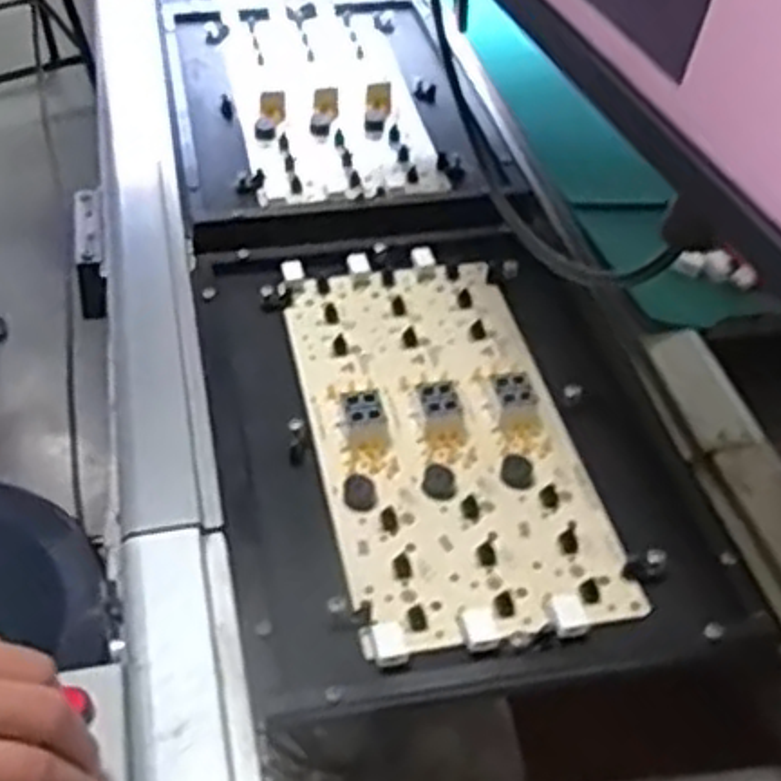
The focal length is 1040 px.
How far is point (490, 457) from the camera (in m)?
0.538
